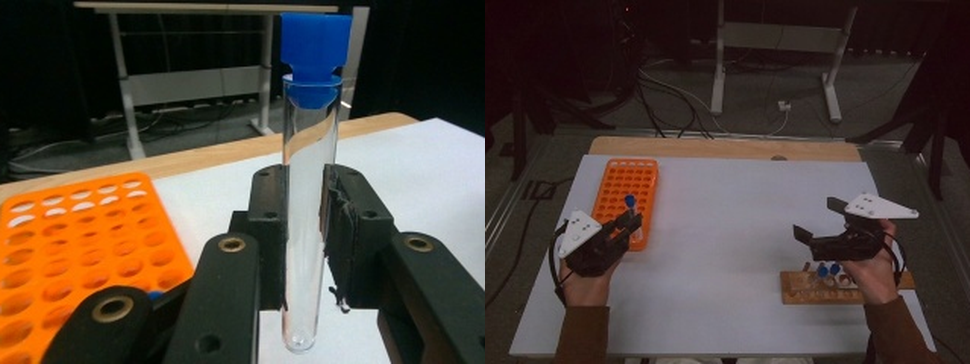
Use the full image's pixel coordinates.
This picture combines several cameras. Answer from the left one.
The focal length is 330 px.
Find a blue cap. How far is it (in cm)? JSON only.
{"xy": [316, 44], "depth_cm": 6.2}
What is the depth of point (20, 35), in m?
1.355
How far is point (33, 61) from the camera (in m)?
1.401
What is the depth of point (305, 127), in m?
0.070
